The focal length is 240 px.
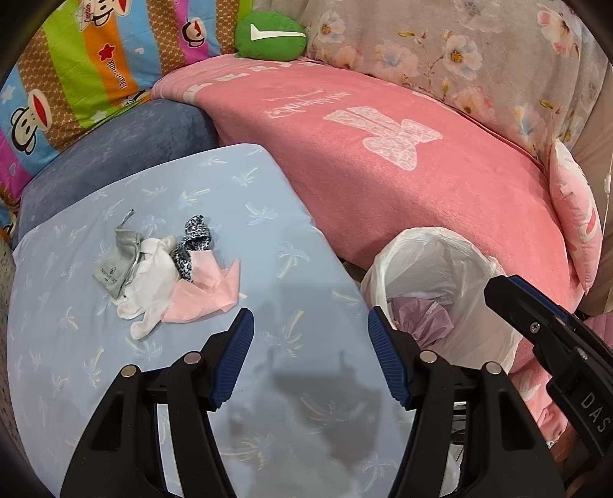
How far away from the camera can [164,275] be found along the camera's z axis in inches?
8.88

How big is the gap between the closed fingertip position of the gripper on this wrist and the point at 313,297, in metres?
0.129

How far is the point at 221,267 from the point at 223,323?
7.0 cm

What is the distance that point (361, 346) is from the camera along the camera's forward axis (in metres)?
0.229

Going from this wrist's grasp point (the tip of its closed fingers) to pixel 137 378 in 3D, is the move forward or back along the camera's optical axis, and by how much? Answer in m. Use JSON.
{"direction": "back", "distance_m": 0.073}

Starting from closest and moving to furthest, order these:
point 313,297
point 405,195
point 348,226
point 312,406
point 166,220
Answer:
point 312,406 < point 313,297 < point 166,220 < point 405,195 < point 348,226

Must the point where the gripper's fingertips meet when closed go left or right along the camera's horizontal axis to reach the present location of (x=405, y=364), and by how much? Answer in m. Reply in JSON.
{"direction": "right", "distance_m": 0.035}

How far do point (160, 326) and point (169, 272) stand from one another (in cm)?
6.3

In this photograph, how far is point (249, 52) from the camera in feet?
2.568

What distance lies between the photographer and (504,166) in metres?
0.459

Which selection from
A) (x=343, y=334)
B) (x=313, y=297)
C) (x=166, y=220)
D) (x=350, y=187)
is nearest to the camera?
(x=343, y=334)

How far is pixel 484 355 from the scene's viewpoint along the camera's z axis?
272mm

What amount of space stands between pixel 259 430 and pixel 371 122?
22.06 inches

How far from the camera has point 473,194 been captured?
35.8 centimetres

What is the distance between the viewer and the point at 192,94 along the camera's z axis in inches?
21.30

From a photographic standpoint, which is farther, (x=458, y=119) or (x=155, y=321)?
(x=458, y=119)

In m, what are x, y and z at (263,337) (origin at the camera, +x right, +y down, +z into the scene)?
(-0.049, 0.088, 0.225)

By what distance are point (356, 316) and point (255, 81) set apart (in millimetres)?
710

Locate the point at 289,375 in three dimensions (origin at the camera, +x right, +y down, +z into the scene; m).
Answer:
(-0.021, 0.121, 0.205)

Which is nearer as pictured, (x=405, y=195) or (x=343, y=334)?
(x=343, y=334)

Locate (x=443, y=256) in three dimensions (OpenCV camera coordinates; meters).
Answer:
(0.217, 0.010, 0.346)

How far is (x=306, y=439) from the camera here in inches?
6.63

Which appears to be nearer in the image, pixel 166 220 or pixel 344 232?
pixel 166 220

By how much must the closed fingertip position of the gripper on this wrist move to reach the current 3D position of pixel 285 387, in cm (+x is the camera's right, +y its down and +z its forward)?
(-2.5, 9.7, 6.7)

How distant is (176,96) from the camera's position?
1.907 ft

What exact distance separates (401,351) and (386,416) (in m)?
0.168

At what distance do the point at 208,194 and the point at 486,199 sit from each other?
49.8cm
